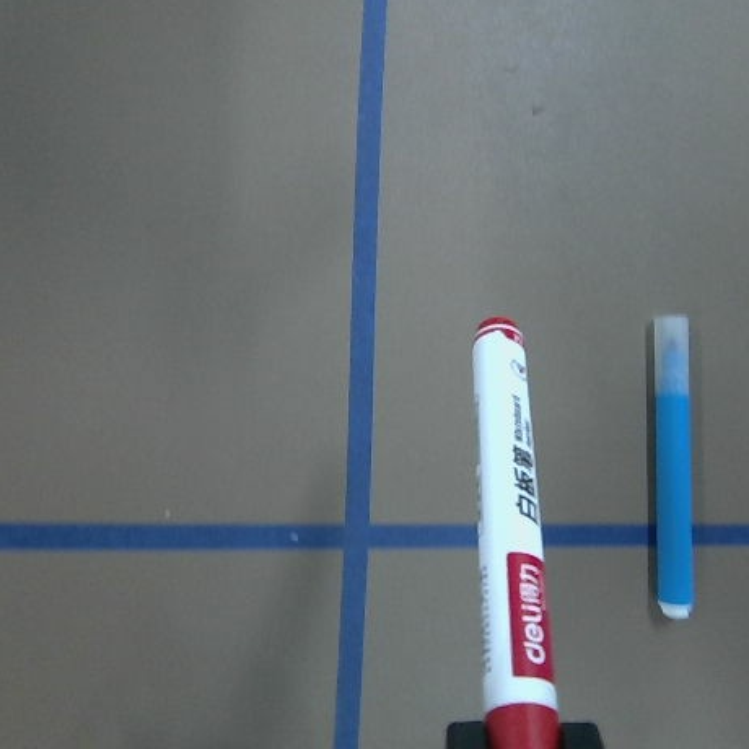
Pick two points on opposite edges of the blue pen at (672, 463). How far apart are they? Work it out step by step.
Real size ~ 13.5 cm
Opposite edges: (671, 316), (675, 617)
Size in pixels = sqrt((675 - 671)**2 + (617 - 316)**2) = 301 px
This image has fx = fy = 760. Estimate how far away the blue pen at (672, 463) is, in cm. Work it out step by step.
Distance = focal length * real size / size in pixels = 760 * 13.5 / 301 = 34.1 cm
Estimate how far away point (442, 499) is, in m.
0.324
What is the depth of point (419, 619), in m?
0.320
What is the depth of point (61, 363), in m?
0.289
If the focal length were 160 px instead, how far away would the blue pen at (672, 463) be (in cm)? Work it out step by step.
Distance = focal length * real size / size in pixels = 160 * 13.5 / 301 = 7.2 cm
